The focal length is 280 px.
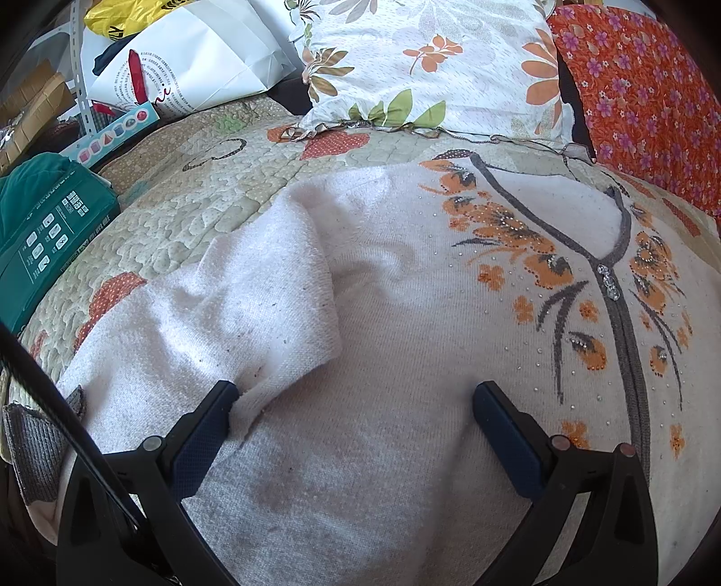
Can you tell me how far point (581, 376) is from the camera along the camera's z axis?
3.82 inches

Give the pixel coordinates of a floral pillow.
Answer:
(428, 58)

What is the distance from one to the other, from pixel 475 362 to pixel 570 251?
0.119 meters

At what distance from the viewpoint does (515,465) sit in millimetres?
65

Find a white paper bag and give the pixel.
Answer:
(203,67)

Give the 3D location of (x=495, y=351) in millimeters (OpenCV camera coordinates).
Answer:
(65, 23, 116)

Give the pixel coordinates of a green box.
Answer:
(41, 234)

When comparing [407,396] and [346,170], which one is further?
[346,170]

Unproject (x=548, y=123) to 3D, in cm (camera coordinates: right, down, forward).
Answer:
(26.6, -24.9, 25.5)

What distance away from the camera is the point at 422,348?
0.396 ft

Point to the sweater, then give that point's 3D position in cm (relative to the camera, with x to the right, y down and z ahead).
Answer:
(405, 343), at (2.2, 1.9, 12.4)

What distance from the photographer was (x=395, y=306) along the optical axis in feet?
0.455

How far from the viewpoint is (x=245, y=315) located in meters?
0.128

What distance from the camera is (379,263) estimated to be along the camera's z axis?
16.0 centimetres

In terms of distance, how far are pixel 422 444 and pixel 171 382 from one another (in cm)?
11.7

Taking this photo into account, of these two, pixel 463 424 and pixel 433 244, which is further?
pixel 433 244

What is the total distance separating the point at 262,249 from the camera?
156 mm

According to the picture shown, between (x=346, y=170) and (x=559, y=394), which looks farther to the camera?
(x=346, y=170)

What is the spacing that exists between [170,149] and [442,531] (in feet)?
1.992

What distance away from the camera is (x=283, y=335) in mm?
112

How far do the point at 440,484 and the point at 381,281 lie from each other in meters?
0.104

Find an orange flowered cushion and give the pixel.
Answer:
(640, 90)
